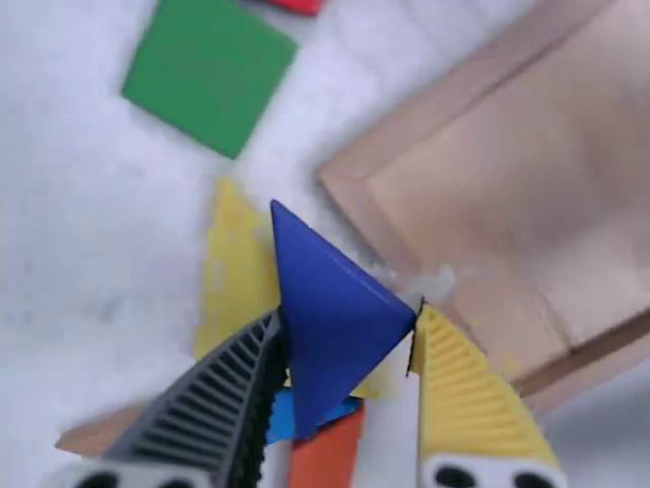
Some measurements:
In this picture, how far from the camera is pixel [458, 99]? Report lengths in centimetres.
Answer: ~12.6 centimetres
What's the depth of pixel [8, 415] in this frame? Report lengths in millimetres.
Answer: ~177 millimetres
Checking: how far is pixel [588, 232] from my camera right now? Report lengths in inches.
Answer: ~5.8 inches
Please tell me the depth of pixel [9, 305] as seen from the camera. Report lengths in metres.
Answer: ~0.159 metres
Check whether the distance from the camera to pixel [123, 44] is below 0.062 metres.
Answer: No
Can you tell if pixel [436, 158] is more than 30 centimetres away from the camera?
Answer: No
